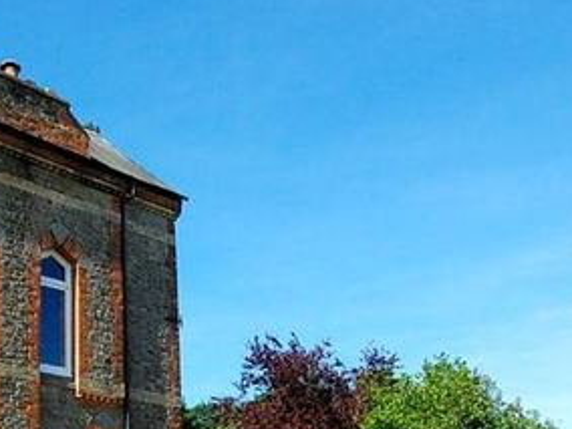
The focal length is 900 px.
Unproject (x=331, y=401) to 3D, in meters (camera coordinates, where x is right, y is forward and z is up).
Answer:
(1.17, 22.73, -4.84)

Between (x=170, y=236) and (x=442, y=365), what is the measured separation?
26.2 feet

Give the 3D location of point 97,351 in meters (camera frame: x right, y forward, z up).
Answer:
(-3.84, 18.36, -2.83)

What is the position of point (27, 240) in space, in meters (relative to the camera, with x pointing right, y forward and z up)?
(-5.08, 17.97, -0.56)

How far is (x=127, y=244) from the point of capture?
1994 cm

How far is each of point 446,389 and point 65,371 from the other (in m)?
9.57

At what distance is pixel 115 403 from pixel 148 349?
159 centimetres

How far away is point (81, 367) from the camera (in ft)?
59.0

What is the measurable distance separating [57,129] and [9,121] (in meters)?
1.20

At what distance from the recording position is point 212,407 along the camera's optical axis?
82.1 ft

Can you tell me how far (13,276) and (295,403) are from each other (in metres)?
8.25

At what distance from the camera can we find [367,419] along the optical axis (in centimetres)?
2140

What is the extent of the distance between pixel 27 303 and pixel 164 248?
13.2 feet

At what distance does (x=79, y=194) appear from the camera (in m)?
19.3

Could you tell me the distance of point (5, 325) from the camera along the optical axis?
16880 millimetres

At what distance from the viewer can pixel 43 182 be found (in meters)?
18.7

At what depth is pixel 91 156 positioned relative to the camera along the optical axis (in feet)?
66.4
